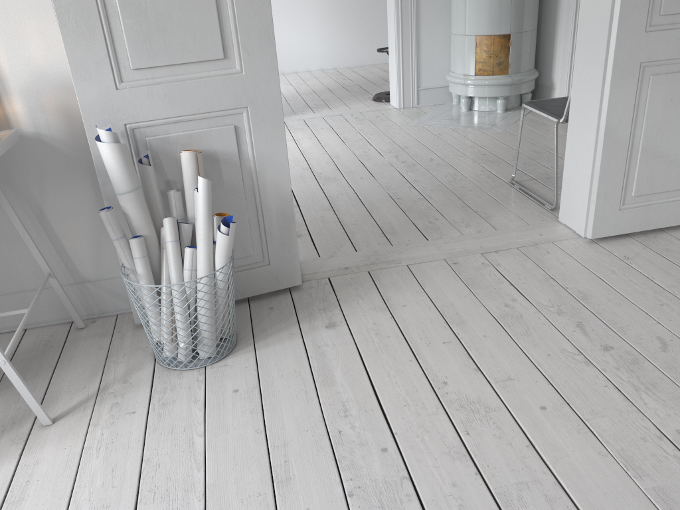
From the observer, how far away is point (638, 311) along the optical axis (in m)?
2.13

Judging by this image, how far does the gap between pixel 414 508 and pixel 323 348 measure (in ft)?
2.40

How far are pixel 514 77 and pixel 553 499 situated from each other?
406 centimetres

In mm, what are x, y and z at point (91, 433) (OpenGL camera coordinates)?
(-733, -535, -1741)

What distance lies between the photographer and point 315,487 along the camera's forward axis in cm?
150

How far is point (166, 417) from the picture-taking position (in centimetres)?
179

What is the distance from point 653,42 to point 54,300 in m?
2.55

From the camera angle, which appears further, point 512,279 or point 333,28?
point 333,28

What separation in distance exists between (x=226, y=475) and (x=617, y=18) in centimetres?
211

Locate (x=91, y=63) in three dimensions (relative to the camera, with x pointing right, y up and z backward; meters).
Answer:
(-0.78, 0.60, -1.85)

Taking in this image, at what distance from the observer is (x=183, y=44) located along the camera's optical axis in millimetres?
1924

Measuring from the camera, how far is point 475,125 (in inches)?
184

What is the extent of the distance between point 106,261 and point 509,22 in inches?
147

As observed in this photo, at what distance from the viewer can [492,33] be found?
4.69 m

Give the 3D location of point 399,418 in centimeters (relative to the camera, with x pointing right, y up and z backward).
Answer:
(17, -48, -171)

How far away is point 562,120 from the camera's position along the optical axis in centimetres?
288

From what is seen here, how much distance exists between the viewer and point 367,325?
2.17m

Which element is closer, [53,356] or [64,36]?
[64,36]

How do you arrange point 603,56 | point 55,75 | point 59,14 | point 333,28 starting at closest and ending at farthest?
point 59,14
point 55,75
point 603,56
point 333,28

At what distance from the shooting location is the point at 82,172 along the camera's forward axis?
2.12 meters

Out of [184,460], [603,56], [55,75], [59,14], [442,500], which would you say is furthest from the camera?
[603,56]

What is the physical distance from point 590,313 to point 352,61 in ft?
21.0

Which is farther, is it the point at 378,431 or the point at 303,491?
the point at 378,431
